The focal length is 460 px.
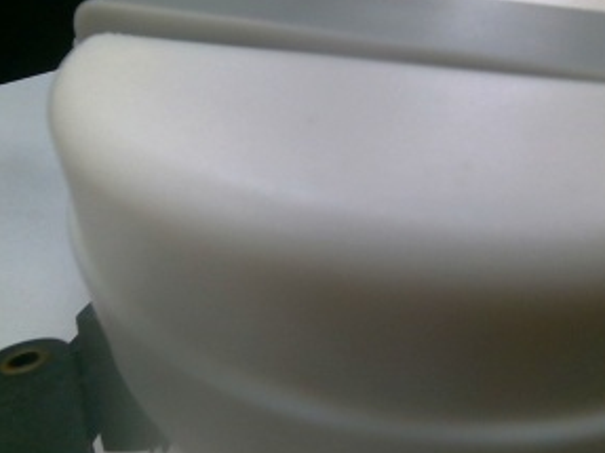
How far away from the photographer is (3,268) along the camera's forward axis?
0.234 meters

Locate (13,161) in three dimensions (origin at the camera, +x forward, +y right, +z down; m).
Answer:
(0.308, -0.184, -0.042)

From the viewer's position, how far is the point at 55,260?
0.777 ft

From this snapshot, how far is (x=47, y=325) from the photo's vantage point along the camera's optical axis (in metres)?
0.206

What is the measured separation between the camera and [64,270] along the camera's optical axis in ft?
0.757

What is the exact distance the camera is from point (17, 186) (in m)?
0.286

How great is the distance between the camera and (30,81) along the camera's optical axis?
40.4cm

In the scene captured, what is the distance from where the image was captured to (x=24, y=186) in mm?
286

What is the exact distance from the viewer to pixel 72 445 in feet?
0.175

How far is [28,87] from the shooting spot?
0.395 m
